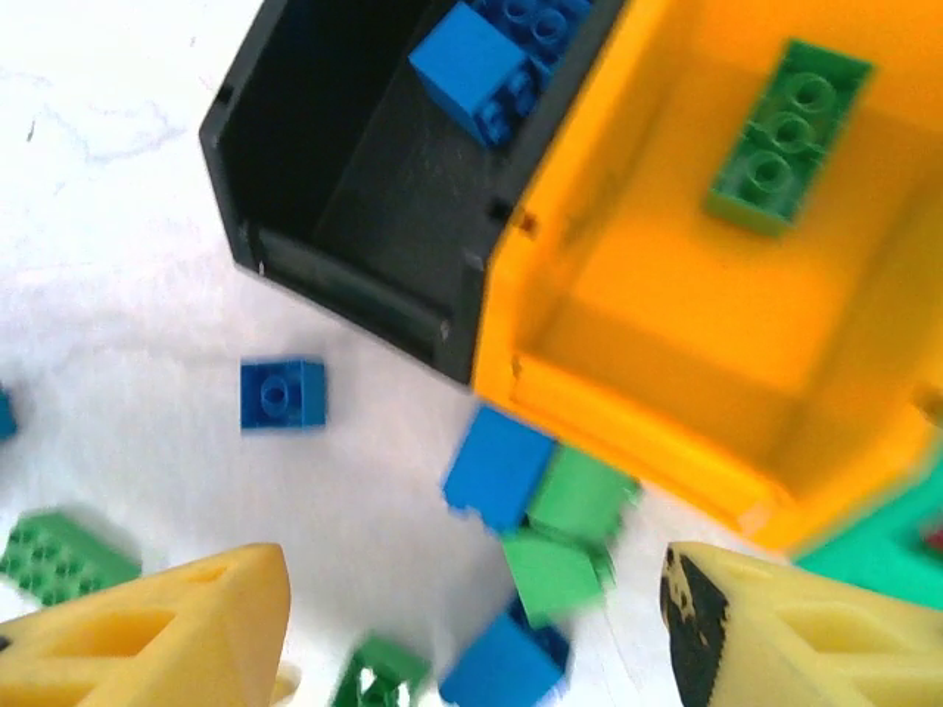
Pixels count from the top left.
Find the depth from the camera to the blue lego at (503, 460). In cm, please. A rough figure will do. 21 cm
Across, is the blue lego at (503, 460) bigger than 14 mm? yes
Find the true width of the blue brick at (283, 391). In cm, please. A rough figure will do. 4 cm
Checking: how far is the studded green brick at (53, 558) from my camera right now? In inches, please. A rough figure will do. 11 in
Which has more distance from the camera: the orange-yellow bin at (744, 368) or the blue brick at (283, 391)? the blue brick
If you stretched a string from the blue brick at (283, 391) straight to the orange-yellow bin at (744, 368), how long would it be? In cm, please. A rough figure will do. 19 cm
